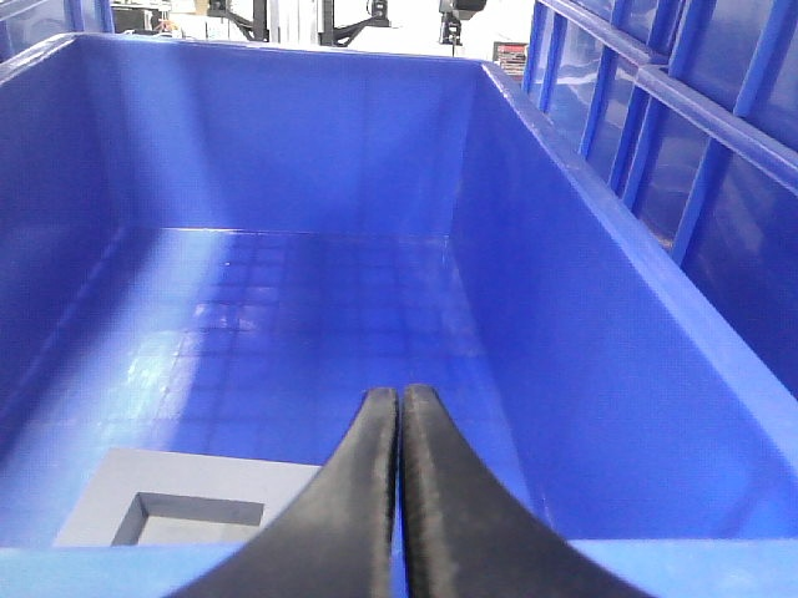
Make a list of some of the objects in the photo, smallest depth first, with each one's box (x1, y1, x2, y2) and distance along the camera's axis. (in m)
- blue plastic bin: [525, 0, 798, 394]; 0.476 m
- blue plastic bin: [0, 35, 798, 597]; 0.547 m

